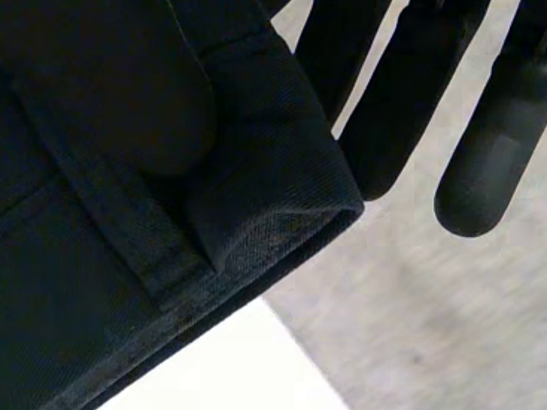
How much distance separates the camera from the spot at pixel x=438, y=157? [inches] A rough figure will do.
approx. 25 in
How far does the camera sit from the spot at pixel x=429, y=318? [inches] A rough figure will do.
approx. 26 in
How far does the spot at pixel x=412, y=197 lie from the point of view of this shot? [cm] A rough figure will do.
approx. 64 cm
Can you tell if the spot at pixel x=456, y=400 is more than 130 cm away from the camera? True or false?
false
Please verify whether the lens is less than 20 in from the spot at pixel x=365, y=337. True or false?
false
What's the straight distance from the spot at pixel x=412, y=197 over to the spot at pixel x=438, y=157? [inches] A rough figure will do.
approx. 2 in
